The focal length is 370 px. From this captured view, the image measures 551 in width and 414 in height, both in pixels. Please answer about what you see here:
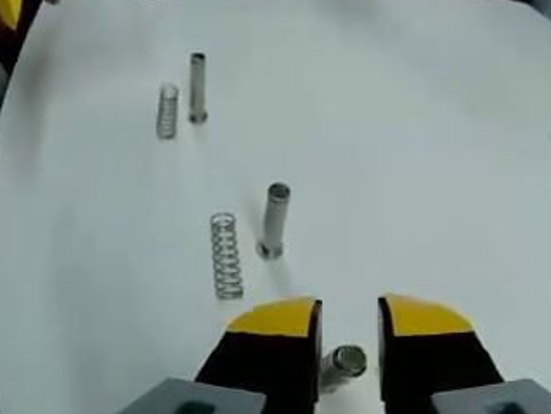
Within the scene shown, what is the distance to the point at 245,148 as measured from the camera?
28.4cm

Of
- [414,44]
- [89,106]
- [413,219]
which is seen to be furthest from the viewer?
[414,44]

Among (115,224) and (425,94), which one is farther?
(425,94)

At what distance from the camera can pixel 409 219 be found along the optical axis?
0.259 metres

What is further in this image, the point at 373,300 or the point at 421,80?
the point at 421,80

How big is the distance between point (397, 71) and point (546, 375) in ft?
1.151

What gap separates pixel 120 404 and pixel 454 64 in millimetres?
512

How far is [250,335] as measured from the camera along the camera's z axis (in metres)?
0.092

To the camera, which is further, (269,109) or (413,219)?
(269,109)

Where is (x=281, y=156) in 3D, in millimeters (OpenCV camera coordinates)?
(5, -39, 282)

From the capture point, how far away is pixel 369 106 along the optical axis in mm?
337

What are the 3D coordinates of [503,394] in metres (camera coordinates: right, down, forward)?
(0.040, 0.038, 0.054)

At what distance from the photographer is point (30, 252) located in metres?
0.203

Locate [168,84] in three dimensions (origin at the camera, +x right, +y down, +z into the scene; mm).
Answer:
(-102, -110, 319)

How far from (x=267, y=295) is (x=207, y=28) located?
1.068 feet

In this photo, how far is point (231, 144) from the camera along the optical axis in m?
0.284

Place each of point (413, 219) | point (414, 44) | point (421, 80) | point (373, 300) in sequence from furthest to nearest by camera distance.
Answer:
point (414, 44) → point (421, 80) → point (413, 219) → point (373, 300)

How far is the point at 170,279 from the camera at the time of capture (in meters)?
0.211

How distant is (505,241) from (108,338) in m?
0.286

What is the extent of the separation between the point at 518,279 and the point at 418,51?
34.0 centimetres

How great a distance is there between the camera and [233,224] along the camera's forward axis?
24.1 cm

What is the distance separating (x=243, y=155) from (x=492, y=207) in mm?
212

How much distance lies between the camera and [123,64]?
0.333m
